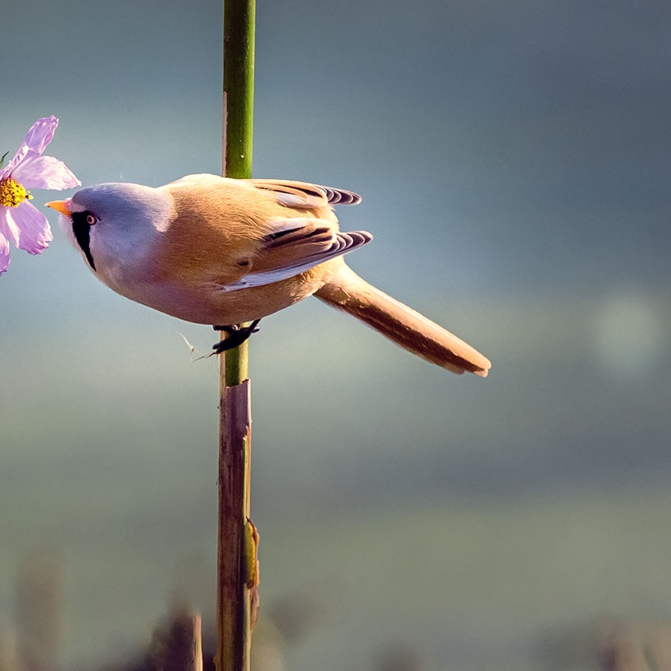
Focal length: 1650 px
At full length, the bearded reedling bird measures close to fifteen centimetres.
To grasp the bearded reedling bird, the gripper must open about six centimetres.
